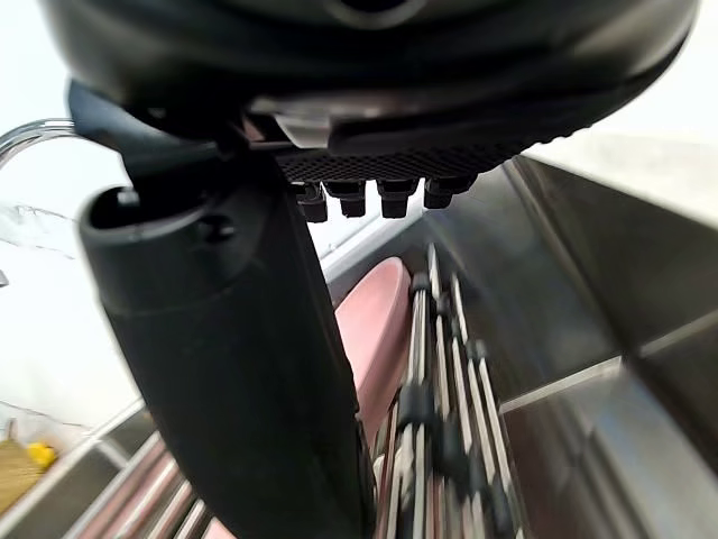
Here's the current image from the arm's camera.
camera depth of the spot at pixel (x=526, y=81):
4.8 cm
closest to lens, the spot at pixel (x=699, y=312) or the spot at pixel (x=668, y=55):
the spot at pixel (x=668, y=55)
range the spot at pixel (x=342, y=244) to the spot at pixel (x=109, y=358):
47.5 cm
